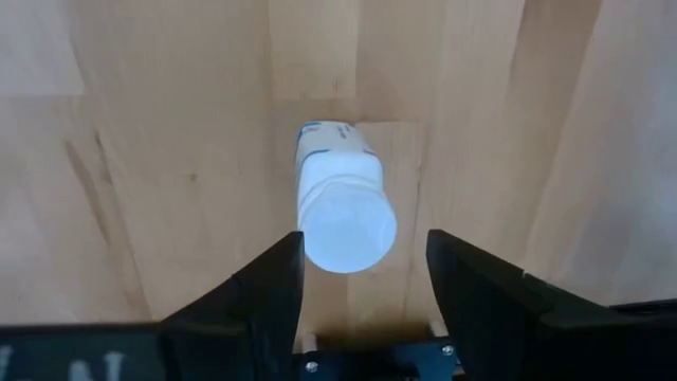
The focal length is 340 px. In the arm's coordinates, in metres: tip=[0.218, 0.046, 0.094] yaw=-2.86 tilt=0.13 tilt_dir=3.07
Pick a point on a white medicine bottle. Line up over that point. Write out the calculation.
White medicine bottle: at (344, 201)
Spot straight below the gripper: (359, 213)
Gap right in the image ≈ -0.006 m
Gap up in the image ≈ 0.005 m
Image right, in the arm's axes = (cos(yaw), sin(yaw)) = (cos(-2.86), sin(-2.86)) = (-0.961, -0.278)
Image up, in the arm's axes = (-sin(yaw), cos(yaw)) = (0.278, -0.961)
Move = gap right × image right + gap up × image up = -0.006 × (-0.961, -0.278) + 0.005 × (0.278, -0.961) = (0.007, -0.003) m
New position = tip + move = (0.218, 0.046) + (0.007, -0.003) = (0.225, 0.043) m
Distance to move = √(0.007² + (-0.003)²) = 0.008 m
Lined up to begin with (within 0.02 m)? 0.008 < 0.02, so yes
